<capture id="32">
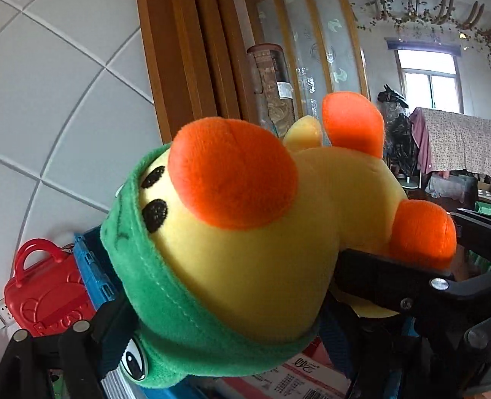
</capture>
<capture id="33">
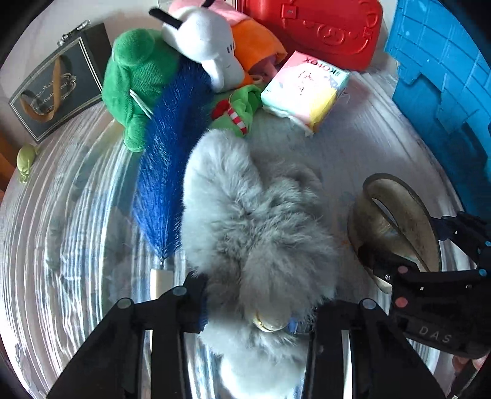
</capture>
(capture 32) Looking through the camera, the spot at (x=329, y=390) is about 14 cm away.
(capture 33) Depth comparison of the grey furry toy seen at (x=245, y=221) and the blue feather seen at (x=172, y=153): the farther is the blue feather.
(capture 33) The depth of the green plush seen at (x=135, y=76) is 12 cm.
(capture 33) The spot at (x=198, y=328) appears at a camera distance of 7 cm.
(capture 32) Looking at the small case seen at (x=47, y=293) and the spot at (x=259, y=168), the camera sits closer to the spot at (x=259, y=168).
